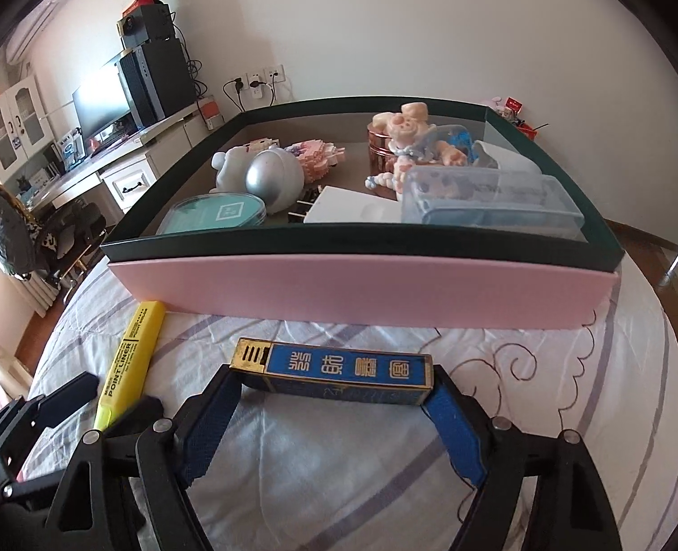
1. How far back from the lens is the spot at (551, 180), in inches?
The depth is 4.1 inches.
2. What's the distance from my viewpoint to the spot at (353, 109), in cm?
It's 25.9 centimeters away.
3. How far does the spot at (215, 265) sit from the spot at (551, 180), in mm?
I'd say 169 millimeters.
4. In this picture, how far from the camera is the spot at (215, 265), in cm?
Looks like 11.4 centimeters.
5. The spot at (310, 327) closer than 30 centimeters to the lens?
yes
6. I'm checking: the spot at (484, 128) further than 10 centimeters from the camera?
yes
